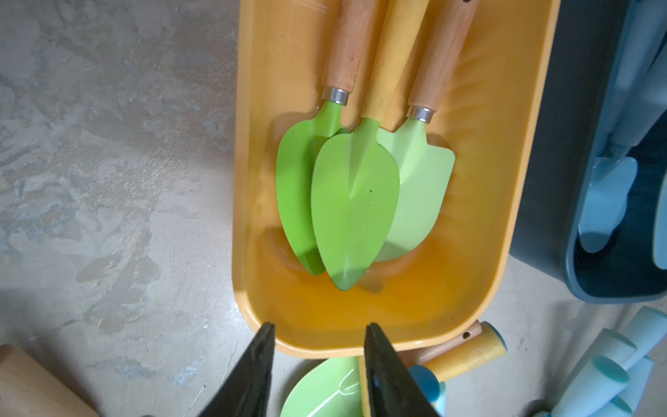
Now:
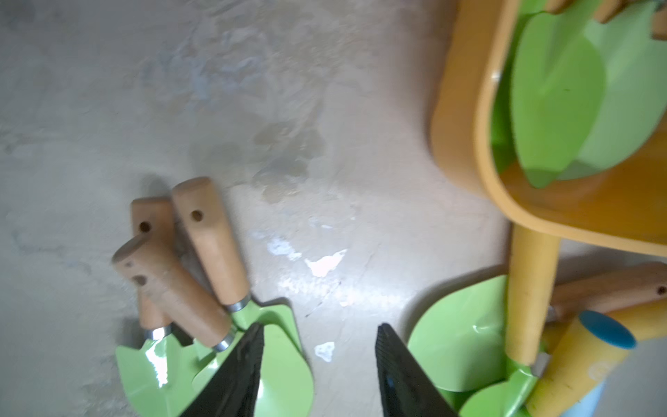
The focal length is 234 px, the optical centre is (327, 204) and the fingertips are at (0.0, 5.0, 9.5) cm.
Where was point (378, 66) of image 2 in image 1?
[200, 189]
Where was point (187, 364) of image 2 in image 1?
out of view
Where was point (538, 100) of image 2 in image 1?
[346, 205]
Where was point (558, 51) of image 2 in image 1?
[357, 162]
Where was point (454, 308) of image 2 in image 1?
[320, 377]
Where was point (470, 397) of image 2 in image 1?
out of view
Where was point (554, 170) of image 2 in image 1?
[363, 267]
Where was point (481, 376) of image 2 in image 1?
out of view
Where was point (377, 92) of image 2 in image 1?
[205, 213]
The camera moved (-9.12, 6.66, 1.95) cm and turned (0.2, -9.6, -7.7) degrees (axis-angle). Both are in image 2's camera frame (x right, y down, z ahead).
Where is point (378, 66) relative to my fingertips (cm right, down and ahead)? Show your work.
Same point in image 1: (200, 189)
Lens distortion: small
Without the rotation = (200, 189) rotated by (-0.2, 9.6, 7.7) degrees = (250, 178)
Disparity in x = 250 − 378 = -128 px
Pixels from centre = 250 − 327 = -77 px
Depth = (focal length × move right − pixels from centre × move ahead) / disparity = (234 × (-9.12) − (-77) × 1.95) / (-128) = (-2134.08 − (-150.15)) / (-128) = -1983.93 / (-128) = 15.5 cm
Right of the camera ≈ 3.4 cm
Down from the camera ≈ -8.6 cm
From the fingertips = (right, down, depth) − fingertips = (3.4, -8.6, 15.5) − (0.0, 5.0, 9.5) = (3.4, -13.6, 6.0) cm
Between the fingers? no
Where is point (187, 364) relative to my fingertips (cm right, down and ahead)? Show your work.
Same point in image 1: out of view, so can't triangulate
Depth ≈ 16.8 cm
Right of the camera ≈ -10.0 cm
Down from the camera ≈ 10.8 cm
From the fingertips = (right, down, depth) − fingertips = (-10.0, 10.8, 16.8) − (0.0, 5.0, 9.5) = (-10.0, 5.8, 7.3) cm
Between the fingers? no
